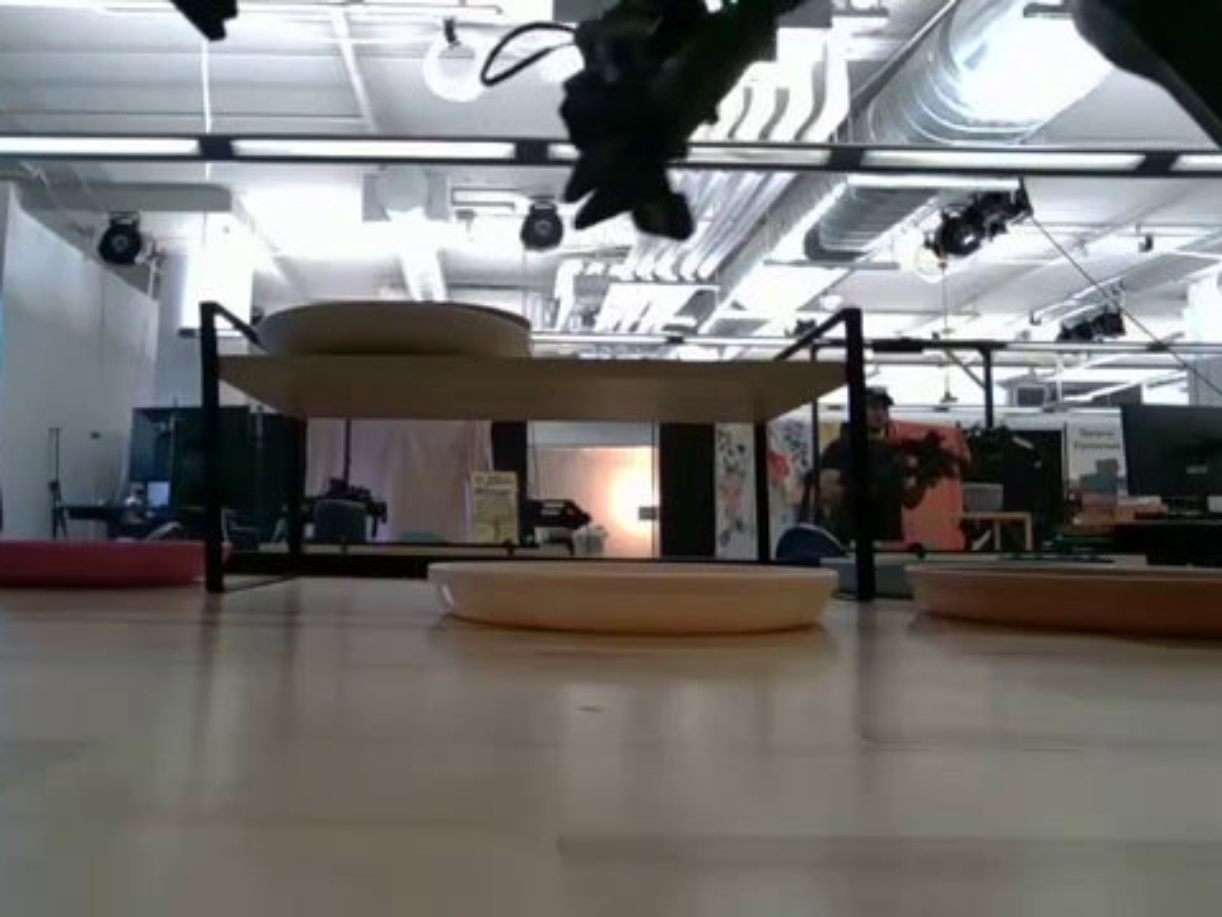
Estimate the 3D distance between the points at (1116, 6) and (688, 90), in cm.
25.2
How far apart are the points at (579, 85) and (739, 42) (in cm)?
12.3
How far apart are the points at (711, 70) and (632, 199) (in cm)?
11.0
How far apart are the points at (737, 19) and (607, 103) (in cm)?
13.6
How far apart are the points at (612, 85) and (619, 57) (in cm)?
2.3
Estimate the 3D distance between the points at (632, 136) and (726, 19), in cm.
13.9
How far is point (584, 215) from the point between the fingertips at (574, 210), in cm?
1.1
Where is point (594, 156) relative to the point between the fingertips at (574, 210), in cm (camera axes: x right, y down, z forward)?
1.4, -3.5, -1.1
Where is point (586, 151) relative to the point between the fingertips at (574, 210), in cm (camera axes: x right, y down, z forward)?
0.9, -4.1, -0.4
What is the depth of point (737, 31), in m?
0.625
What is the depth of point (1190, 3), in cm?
44.3
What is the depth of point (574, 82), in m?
0.645
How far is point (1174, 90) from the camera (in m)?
0.469
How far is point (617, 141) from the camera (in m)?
0.586
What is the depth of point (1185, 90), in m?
0.455
